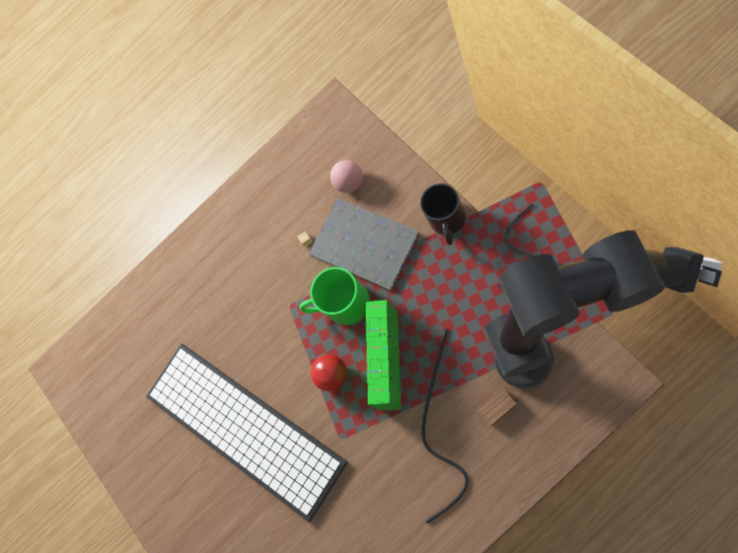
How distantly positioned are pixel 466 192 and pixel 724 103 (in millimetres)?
743

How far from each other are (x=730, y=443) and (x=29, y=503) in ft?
6.586

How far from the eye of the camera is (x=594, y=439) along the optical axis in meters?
1.334

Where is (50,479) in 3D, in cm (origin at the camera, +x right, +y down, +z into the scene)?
(-98.0, 62.6, 235.4)

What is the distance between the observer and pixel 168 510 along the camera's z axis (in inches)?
59.19

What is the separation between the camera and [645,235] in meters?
1.907

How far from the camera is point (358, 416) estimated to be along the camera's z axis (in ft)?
4.772

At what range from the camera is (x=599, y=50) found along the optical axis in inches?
53.28

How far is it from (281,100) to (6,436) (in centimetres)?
139.6

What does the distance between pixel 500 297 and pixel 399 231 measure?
0.240 metres

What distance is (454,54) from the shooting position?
2389 mm

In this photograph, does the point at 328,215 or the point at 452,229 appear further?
the point at 328,215

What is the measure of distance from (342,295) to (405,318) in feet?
0.453

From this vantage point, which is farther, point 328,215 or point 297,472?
point 328,215

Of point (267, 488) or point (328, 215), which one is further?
point (328, 215)

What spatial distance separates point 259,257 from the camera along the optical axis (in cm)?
160.3

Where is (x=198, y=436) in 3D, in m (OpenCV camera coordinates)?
(-0.336, 0.316, 1.514)

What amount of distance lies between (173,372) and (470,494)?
0.642 meters

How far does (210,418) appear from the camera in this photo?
151.5 cm

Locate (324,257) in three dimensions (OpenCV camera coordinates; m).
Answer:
(-0.091, -0.038, 1.549)

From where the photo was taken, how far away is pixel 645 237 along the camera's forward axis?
1919mm
